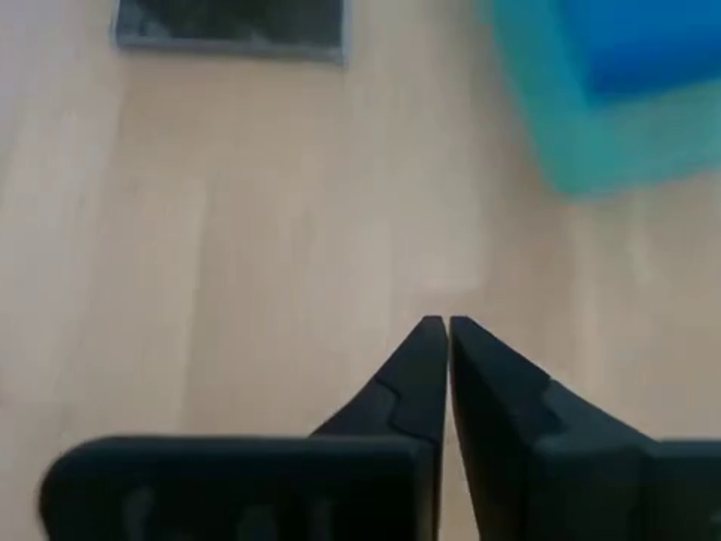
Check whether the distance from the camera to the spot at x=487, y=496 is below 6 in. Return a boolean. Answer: true
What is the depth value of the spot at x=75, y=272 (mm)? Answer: 239 mm
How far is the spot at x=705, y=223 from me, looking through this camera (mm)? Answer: 256 mm
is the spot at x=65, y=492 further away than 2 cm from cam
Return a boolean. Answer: true
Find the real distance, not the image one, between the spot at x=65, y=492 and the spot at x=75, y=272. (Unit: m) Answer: 0.231 m
